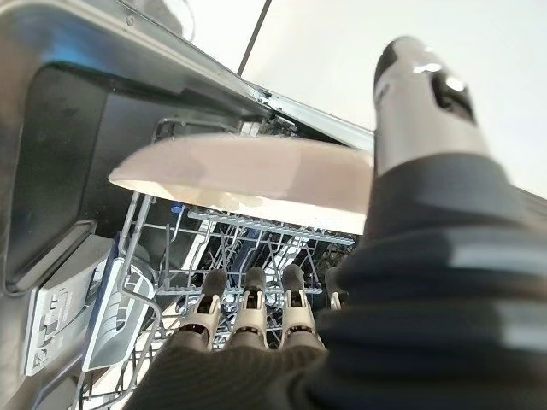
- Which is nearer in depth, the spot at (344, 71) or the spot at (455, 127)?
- the spot at (455, 127)
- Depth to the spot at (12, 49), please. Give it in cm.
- 14.4 centimeters
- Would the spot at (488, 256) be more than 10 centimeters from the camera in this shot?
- no
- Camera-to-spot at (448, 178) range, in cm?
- 5.2 centimeters
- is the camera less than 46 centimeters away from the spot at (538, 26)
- yes
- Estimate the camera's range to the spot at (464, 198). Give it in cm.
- 5.0 centimeters
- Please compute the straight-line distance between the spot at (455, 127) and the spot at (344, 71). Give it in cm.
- 32.7 centimeters
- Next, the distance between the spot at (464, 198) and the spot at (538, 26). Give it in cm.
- 26.3 centimeters
